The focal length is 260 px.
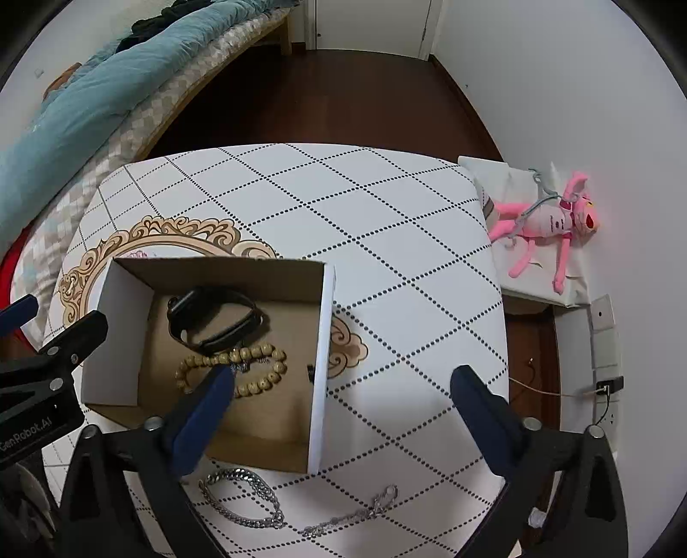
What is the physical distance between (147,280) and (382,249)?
22.0 cm

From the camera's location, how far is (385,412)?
7.56 inches

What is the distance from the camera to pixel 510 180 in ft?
2.012

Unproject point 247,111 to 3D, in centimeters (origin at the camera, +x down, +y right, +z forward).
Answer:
(-87.9, -46.0, 101.2)

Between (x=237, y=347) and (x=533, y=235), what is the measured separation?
724 mm

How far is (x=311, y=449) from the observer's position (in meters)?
0.118

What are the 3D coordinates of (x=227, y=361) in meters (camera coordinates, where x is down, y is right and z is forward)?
(0.054, -0.089, 0.188)

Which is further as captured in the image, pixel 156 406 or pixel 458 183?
pixel 458 183

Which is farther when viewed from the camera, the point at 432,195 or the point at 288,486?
the point at 432,195

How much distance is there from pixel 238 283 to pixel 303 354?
75mm

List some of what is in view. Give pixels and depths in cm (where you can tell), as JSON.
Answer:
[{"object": "open cardboard box", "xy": [319, 352], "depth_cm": 13.7}, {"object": "wooden bead bracelet", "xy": [253, 371]}, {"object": "table", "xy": [344, 206], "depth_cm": 25.9}, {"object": "black watch band", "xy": [214, 320]}, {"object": "thick silver chain", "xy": [245, 498]}, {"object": "thin silver chain", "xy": [377, 508]}]

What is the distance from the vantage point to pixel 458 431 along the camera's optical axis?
18.6cm

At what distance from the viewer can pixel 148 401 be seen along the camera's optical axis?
0.588ft

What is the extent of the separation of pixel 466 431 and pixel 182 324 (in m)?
0.253

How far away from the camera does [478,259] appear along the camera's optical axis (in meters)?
0.244

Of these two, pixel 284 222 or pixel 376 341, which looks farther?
pixel 284 222

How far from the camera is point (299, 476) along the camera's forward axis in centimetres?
17.1

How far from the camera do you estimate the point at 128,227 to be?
0.244 metres
